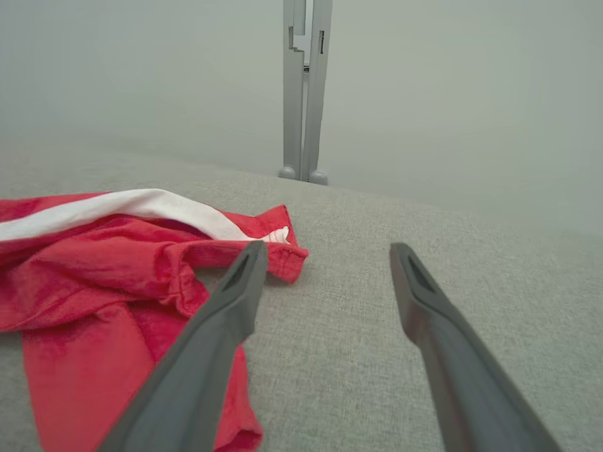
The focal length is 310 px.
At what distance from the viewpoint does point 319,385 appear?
0.176 metres

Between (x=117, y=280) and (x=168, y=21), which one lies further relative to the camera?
(x=168, y=21)

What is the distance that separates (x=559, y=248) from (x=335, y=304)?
256 millimetres

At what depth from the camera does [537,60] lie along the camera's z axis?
1.534ft

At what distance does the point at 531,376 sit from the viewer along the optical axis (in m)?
0.185

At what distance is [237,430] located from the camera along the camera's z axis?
0.136 metres

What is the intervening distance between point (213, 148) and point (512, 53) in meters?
0.588

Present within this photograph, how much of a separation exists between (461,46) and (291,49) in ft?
0.931

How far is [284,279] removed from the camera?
8.69 inches

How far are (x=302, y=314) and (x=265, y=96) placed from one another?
1.654 ft

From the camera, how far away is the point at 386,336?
20.2 centimetres

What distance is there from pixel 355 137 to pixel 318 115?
8.6 centimetres

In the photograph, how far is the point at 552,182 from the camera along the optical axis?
57.2 cm

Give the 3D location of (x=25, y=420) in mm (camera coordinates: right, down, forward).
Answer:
(-141, 99, 156)

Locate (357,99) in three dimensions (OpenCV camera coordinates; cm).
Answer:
(10.5, -23.5, 56.8)

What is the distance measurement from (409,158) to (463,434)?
61.1 centimetres

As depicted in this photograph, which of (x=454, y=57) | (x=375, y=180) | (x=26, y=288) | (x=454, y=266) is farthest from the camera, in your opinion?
(x=375, y=180)

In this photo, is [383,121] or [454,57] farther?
[383,121]

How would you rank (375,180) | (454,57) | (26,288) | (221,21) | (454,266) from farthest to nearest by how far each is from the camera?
(375,180)
(221,21)
(454,57)
(454,266)
(26,288)

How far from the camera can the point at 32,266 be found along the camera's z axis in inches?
6.80

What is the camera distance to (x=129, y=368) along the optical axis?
0.155 m

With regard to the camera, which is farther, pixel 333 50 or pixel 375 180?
pixel 375 180

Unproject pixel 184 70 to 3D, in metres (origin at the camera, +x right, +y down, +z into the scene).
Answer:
(-0.227, -0.302, 0.605)
